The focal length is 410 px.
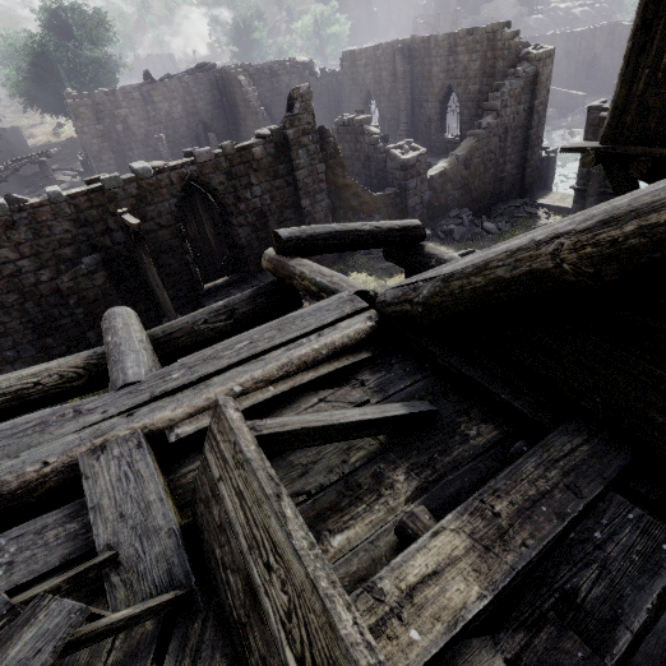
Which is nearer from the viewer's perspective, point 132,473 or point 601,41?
point 132,473

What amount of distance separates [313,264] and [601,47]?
6612 cm

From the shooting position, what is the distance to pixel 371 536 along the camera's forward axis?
215cm

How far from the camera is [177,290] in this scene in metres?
15.4

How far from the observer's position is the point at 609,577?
5.55 ft

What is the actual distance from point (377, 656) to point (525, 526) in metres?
1.13

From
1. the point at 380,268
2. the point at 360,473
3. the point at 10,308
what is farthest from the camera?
the point at 380,268

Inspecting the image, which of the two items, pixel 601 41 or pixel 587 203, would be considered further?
pixel 601 41

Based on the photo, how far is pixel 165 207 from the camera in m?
14.0

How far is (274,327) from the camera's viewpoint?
3.73 meters

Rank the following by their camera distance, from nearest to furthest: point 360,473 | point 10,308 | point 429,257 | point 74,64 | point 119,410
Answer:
1. point 360,473
2. point 119,410
3. point 429,257
4. point 10,308
5. point 74,64

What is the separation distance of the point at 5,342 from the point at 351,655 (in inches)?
610

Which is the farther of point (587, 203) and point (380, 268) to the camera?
point (587, 203)

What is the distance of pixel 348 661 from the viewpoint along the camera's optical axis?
1072mm

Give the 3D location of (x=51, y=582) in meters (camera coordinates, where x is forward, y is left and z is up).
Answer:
(1.89, 1.25, -1.12)

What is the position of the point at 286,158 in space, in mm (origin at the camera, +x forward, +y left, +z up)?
(15654, 1723, 6590)

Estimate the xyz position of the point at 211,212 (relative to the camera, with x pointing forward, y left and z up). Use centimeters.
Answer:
(1521, 440, 439)

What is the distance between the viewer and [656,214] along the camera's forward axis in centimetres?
148

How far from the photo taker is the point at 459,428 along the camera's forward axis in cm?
275

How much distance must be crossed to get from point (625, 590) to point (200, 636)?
5.98ft

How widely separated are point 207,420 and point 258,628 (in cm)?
157

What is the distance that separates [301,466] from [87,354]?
149 inches

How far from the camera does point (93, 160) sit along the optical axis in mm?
28499
